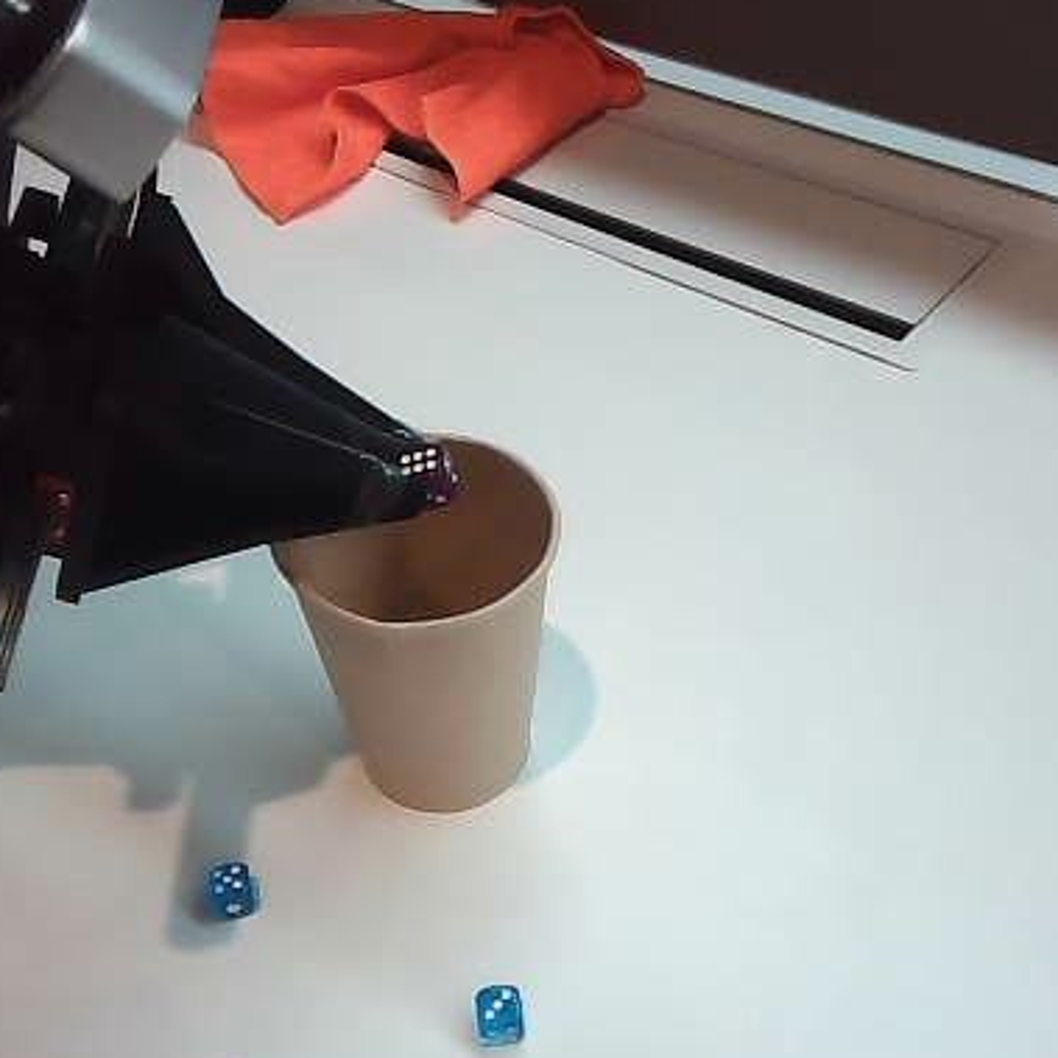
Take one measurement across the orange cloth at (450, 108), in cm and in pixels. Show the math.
Real size ~ 22.2 cm
Endpoints: (208, 122), (635, 99)
Size in pixels = sqrt((635 - 208)**2 + (122 - 99)**2) = 428 px
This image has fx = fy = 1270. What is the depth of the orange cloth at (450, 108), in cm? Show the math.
Distance = focal length * real size / size in pixels = 1270 * 22.2 / 428 = 65.9 cm
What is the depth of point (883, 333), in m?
0.528
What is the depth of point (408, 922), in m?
0.355
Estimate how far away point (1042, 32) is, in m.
0.532
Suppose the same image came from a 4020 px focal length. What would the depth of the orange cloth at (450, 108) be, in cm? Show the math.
Distance = focal length * real size / size in pixels = 4020 * 22.2 / 428 = 208.5 cm
